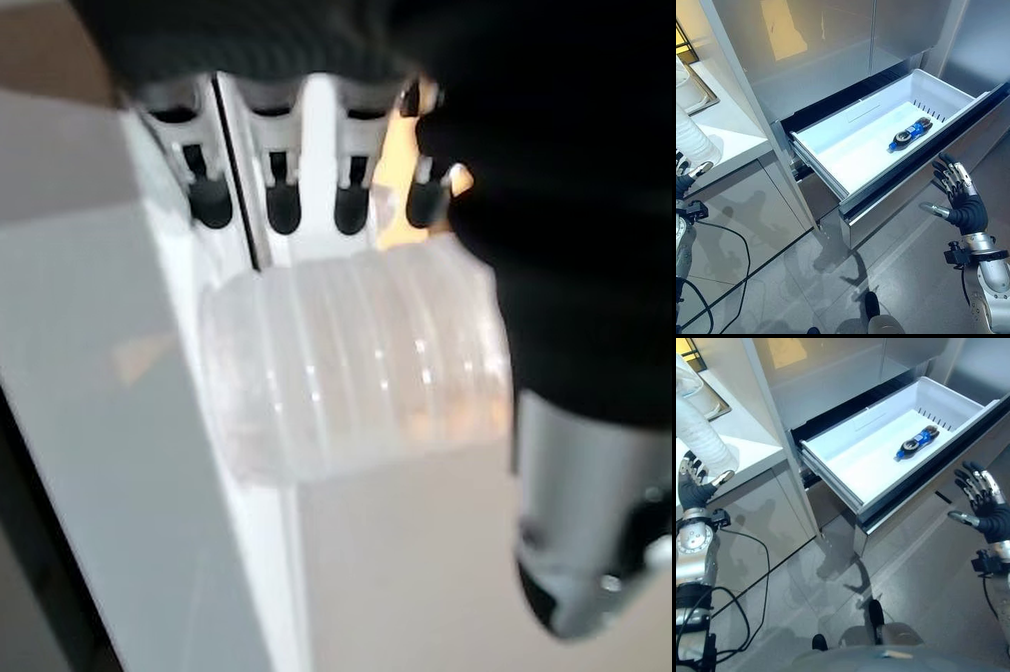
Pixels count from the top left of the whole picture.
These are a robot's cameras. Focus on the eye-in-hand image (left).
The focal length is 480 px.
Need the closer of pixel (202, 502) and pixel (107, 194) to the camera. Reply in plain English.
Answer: Pixel (107, 194) is nearer the lens.
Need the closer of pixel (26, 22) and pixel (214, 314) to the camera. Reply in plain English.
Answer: Pixel (26, 22) is nearer the lens.
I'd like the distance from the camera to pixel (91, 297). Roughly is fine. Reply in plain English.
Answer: About 10 cm.
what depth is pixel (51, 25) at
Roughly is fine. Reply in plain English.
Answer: 9 cm from the camera.
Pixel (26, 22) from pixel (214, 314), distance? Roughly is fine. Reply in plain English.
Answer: I'd say 6 cm.
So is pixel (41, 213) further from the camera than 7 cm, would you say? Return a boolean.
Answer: true
